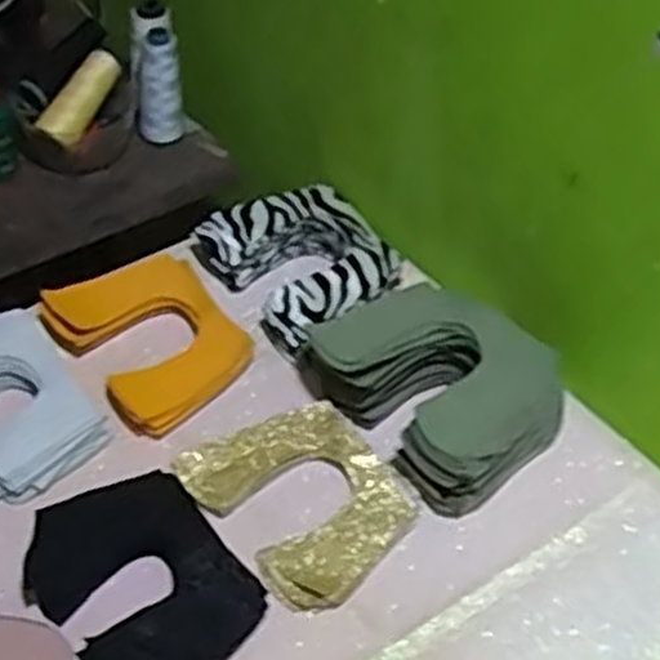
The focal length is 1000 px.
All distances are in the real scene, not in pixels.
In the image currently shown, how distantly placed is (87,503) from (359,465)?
0.685ft

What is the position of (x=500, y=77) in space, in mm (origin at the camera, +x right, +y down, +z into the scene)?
(127, -190, 809)

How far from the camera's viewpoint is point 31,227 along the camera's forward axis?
3.237ft

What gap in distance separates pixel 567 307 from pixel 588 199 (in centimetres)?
9.4

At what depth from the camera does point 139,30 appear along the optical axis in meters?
1.027

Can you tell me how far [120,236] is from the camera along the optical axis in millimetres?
997

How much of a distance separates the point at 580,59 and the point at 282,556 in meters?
0.403

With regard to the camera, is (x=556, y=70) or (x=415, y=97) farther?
(x=415, y=97)

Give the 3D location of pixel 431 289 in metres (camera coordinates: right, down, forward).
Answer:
(0.078, -0.030, 0.818)

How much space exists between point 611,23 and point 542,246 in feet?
0.598

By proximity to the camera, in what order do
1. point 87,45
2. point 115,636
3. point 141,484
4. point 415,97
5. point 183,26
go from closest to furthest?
point 115,636, point 141,484, point 415,97, point 87,45, point 183,26

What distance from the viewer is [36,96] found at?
993 mm

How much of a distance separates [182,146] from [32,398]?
0.414m

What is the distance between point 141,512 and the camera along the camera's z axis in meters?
0.706

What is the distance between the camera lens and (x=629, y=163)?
0.737 meters

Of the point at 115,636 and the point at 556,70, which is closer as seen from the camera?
the point at 115,636

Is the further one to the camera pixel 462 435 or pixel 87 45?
pixel 87 45

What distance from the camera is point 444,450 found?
72.0cm

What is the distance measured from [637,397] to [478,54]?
29.1 cm

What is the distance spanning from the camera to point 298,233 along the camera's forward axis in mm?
914

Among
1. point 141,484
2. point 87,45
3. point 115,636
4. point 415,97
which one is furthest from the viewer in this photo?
point 87,45

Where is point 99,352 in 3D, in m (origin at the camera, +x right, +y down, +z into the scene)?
(-0.197, 0.019, 0.841)

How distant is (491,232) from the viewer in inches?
34.21
